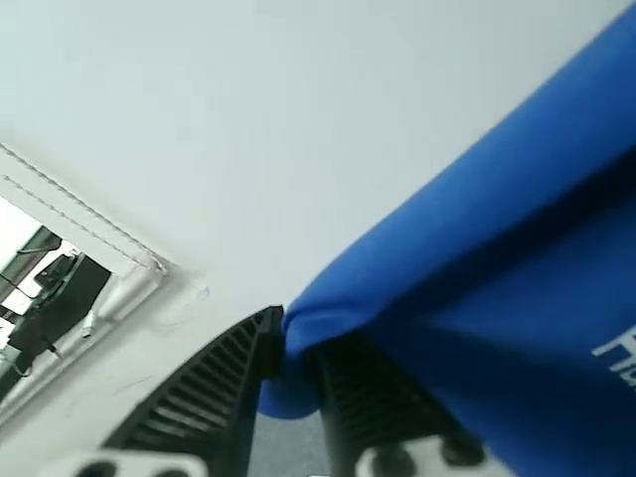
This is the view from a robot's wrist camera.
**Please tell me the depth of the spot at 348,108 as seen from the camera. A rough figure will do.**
452 mm

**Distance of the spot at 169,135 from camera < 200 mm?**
no

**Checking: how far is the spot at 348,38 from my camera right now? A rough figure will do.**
412 mm

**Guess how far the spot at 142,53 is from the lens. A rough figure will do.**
439 mm

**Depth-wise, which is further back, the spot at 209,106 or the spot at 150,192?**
the spot at 150,192

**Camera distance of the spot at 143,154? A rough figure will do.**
508 mm

